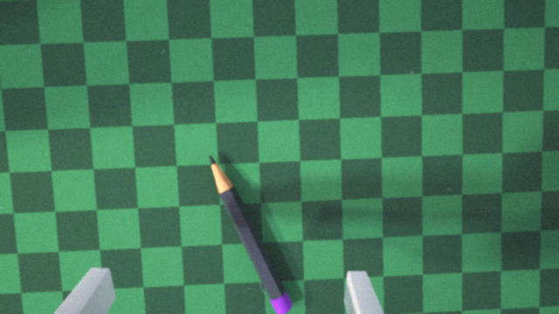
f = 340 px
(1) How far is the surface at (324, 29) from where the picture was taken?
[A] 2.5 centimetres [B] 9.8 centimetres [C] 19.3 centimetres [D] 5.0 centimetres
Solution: C
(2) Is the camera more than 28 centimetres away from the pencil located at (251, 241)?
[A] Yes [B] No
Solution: B
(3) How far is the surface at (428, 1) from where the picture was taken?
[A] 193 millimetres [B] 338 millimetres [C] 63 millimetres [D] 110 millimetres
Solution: A
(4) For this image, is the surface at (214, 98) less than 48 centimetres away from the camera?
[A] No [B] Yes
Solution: B
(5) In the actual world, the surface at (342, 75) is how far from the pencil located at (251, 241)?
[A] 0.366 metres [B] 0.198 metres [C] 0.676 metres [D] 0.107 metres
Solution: D
